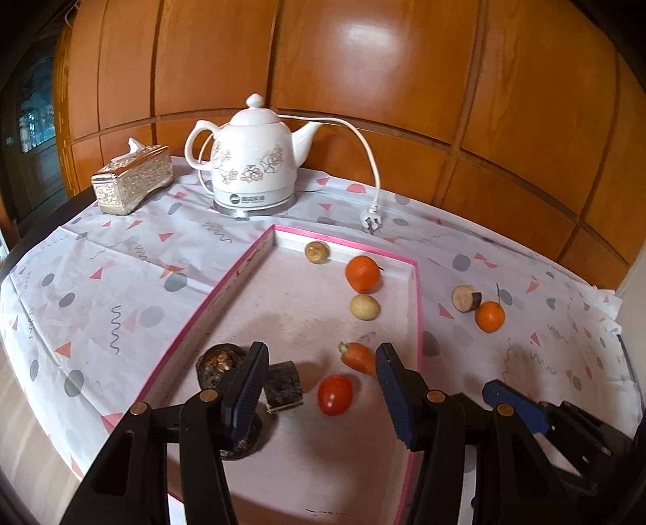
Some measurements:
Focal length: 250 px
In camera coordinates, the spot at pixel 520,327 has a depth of 273 millimetres.
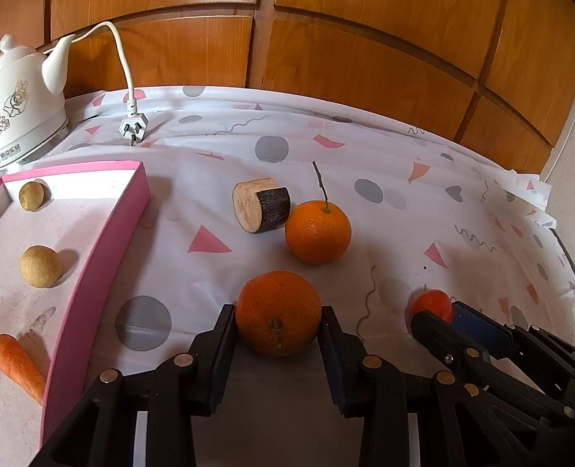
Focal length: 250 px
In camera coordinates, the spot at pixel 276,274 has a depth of 110 millimetres.
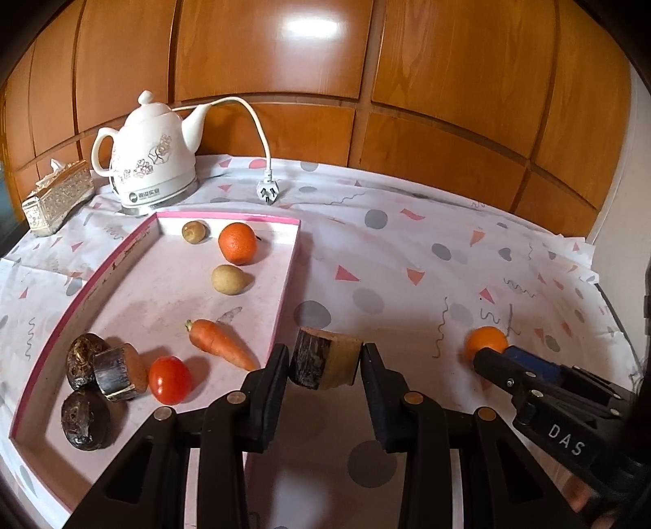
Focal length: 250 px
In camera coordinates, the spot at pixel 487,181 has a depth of 407 millimetres.
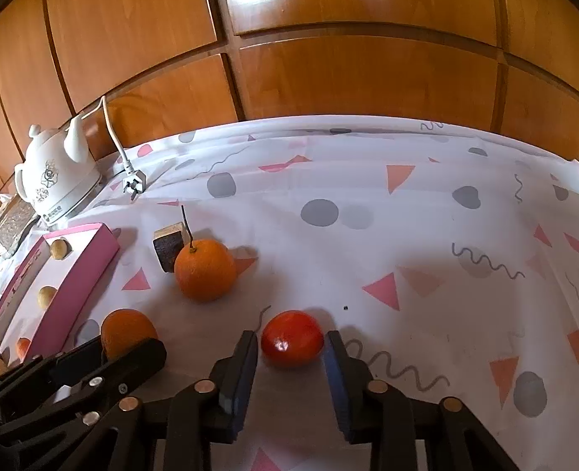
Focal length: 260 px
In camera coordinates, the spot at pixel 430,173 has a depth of 197 millimetres.
